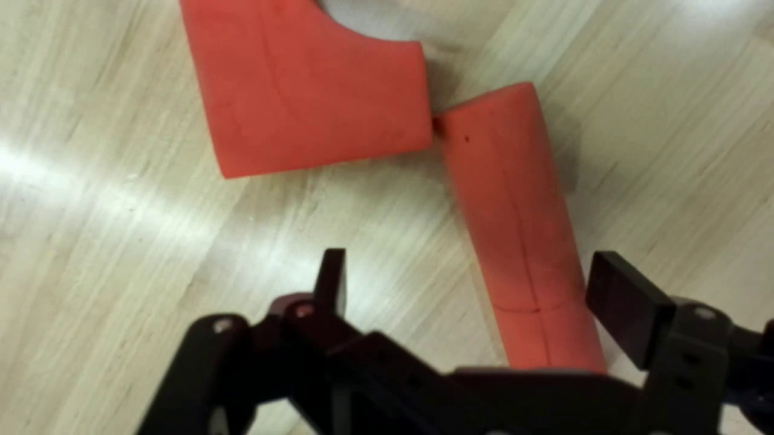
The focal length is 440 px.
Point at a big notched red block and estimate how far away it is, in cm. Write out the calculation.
Position in the image: (315, 97)
Edges: (200, 89), (424, 59)
Size in the image = √((424 - 200)² + (89 - 59)²) = 226 px
Actual size ≈ 7.5 cm
Distance = focal length × actual size / size in the image = 440 × 7.5 / 226 = 14.6 cm
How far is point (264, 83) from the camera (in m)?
0.147
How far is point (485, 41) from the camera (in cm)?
17.4
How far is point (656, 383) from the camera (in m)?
0.083
